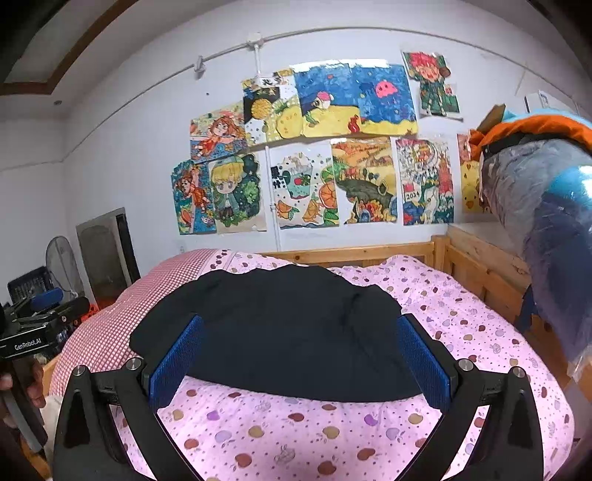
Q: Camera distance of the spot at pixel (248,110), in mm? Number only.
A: 863
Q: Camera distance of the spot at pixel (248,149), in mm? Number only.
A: 923
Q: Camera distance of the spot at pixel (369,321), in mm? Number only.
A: 352
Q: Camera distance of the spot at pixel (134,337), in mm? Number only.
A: 350
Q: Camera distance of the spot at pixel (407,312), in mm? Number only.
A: 465
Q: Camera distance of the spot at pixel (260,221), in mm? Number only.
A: 1003
